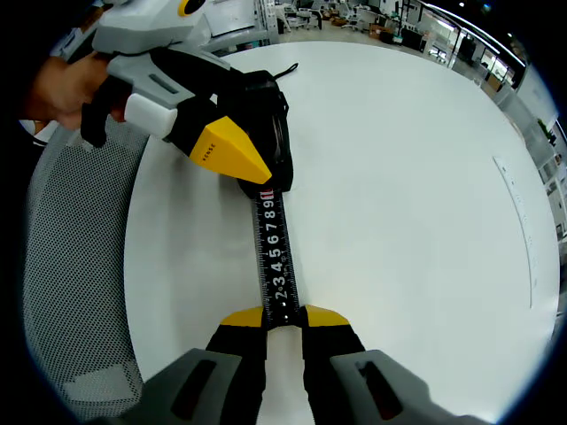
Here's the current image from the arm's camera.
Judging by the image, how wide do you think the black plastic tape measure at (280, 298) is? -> roughly 0.022 meters
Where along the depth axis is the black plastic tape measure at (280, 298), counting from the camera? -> Estimated at 0.112 meters.
